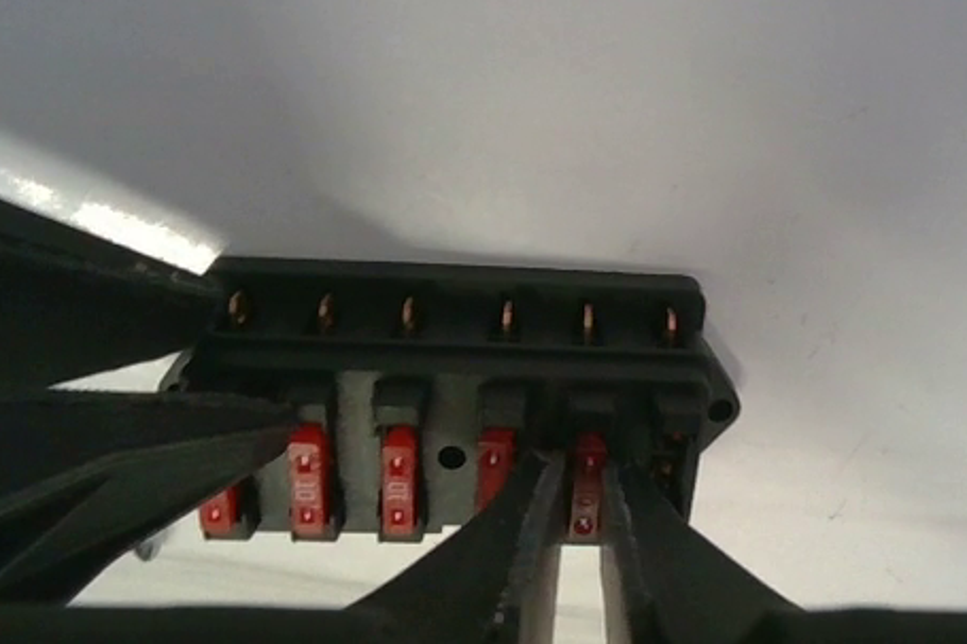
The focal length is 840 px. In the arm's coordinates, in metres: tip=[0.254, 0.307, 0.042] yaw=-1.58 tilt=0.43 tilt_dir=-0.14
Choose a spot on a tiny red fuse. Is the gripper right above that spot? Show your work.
Tiny red fuse: pixel (591, 449)
Where the gripper would land: (563, 470)
Offset right in the image ≈ 0.005 m
Offset up in the image ≈ 0.005 m
Image right, in the arm's axes = (cos(yaw), sin(yaw)) = (cos(-1.58), sin(-1.58)) = (-0.009, -1.000)
Image up, in the arm's axes = (-sin(yaw), cos(yaw)) = (1.000, -0.009)
Move = offset right · image right + offset up · image up = 0.005 · (-0.009, -1.000) + 0.005 · (1.000, -0.009) = (0.005, -0.005) m
New position = tip + move = (0.254, 0.307) + (0.005, -0.005) = (0.259, 0.302) m
Distance to move = √(0.005² + (-0.005)²) = 0.007 m
Lined up (within 0.02 m)? 0.007 < 0.02, so yes
